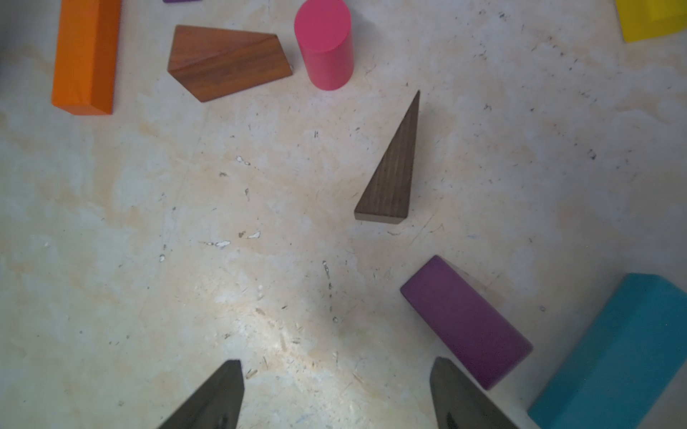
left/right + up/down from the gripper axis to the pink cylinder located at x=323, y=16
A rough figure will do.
Left: 0 inches and up: 5 inches.
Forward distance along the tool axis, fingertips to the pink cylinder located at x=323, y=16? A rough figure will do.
4 inches.
